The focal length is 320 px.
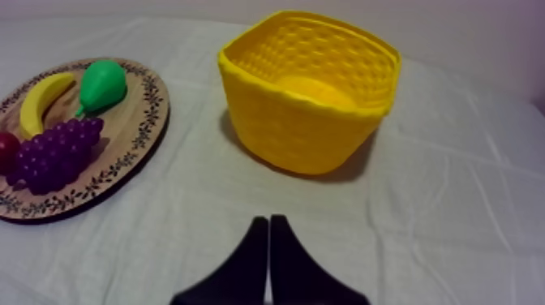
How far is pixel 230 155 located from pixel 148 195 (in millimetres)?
104

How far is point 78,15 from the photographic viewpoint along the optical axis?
58.2 centimetres

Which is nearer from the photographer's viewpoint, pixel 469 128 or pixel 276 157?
pixel 276 157

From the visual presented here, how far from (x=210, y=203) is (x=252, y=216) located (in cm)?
4.4

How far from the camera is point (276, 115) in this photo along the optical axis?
0.29 metres

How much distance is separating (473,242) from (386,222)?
0.12 meters

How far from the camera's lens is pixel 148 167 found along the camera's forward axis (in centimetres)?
32.4

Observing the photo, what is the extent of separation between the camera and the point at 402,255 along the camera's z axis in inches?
11.63

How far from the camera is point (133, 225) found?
272 millimetres

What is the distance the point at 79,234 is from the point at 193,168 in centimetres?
14.3

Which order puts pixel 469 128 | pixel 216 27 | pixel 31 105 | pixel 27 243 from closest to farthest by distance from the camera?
pixel 27 243
pixel 31 105
pixel 469 128
pixel 216 27

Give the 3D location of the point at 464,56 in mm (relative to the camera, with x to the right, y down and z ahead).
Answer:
(419, -224, 612)

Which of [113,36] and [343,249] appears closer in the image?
[343,249]

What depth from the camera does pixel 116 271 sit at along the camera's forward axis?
0.778 ft

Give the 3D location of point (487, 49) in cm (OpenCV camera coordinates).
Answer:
(47.5, -24.3, 58.9)

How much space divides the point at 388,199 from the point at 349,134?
10.7cm

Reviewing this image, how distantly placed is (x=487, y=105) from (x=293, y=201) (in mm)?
514

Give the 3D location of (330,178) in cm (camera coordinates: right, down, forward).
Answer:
(5.5, 2.7, 35.5)

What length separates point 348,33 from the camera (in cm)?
42.3

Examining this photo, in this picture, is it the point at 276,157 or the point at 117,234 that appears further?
the point at 276,157

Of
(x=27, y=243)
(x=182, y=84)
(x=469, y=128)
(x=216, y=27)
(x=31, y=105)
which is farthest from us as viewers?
(x=216, y=27)

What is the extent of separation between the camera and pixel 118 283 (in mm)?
230

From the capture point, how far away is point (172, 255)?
0.26m
